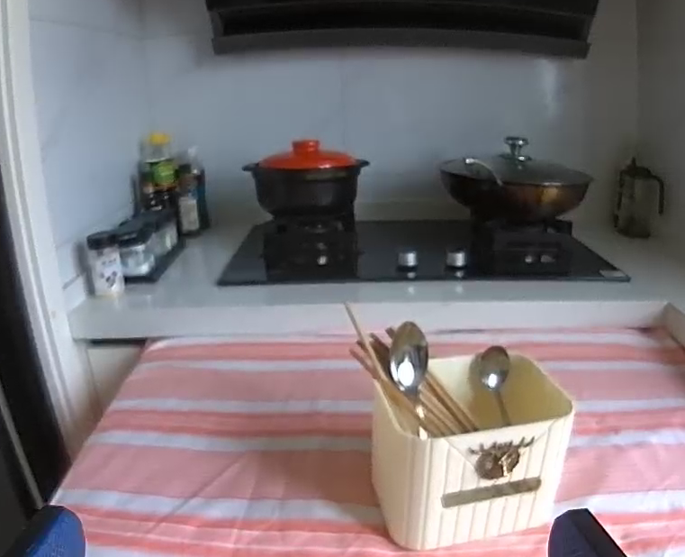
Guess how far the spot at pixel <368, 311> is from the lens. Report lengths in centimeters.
85.6 cm

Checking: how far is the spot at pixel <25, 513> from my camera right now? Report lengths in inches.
36.3 in

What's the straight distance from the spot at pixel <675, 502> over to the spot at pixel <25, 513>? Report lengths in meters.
1.121 m

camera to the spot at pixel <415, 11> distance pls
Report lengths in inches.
45.0 in

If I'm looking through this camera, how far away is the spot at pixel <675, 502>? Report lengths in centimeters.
46.7 cm

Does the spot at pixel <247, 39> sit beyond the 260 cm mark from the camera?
no

